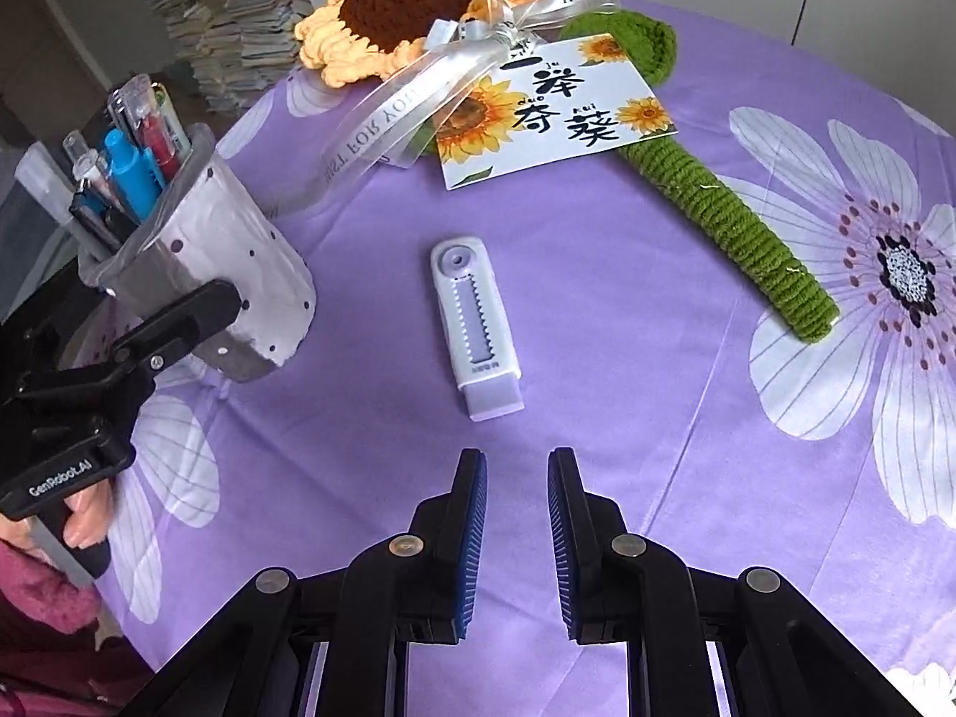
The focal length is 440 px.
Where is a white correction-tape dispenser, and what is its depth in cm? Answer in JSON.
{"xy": [480, 346], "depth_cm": 16.6}
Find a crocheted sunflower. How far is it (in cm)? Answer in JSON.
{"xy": [372, 24], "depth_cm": 22.3}
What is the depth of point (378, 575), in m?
0.066
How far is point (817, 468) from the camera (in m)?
0.146
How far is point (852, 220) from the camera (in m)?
0.185
